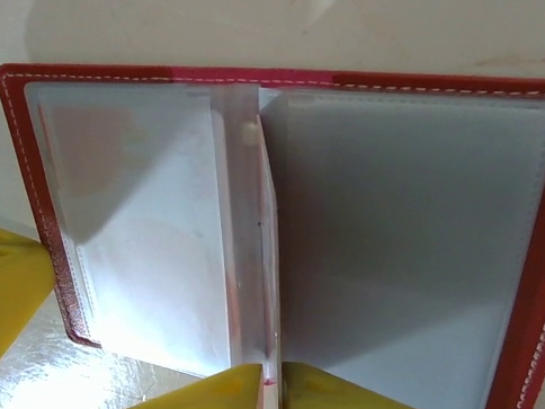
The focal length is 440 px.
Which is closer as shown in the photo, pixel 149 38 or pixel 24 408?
pixel 149 38

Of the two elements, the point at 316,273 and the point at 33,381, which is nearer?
the point at 316,273

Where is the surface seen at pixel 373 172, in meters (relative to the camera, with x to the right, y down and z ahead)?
(0.023, -0.007, 0.103)

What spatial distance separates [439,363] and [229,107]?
0.087 meters

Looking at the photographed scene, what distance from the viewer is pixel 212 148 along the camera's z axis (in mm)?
113

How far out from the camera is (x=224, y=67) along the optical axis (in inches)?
4.40

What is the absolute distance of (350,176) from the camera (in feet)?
0.344

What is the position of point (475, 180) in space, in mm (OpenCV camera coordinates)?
(44, -5, 96)

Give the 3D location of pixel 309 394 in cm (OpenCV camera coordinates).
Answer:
(0.6, 3.3, 7.4)

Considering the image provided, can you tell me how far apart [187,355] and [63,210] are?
2.45 inches

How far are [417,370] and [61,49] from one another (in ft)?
0.440

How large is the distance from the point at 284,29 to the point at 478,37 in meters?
0.041

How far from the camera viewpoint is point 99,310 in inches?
6.02

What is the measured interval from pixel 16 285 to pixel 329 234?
0.298ft

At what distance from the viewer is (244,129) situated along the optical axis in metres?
0.110

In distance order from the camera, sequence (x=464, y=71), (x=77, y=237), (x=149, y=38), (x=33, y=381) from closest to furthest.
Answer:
(x=464, y=71) → (x=149, y=38) → (x=77, y=237) → (x=33, y=381)

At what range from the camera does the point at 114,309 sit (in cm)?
15.0

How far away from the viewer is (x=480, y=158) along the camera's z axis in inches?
3.72

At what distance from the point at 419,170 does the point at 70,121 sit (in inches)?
3.73

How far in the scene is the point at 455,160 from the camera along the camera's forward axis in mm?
96

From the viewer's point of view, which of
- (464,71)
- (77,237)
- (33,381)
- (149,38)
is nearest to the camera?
(464,71)

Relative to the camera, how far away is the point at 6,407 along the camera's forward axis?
22.7 cm
